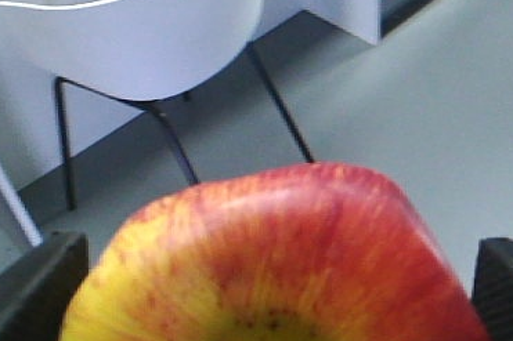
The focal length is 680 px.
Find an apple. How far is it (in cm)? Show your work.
Pixel: (274, 318)
Edges: (65, 314), (476, 314)
Apparent span = 476 - 65 = 411 px
Real span ≈ 6.1 cm
Distance = focal length × real span / apparent span = 680 × 6.1 / 411 = 10.1 cm
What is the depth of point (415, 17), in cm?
221.5
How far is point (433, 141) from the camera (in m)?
1.82
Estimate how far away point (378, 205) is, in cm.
10.5
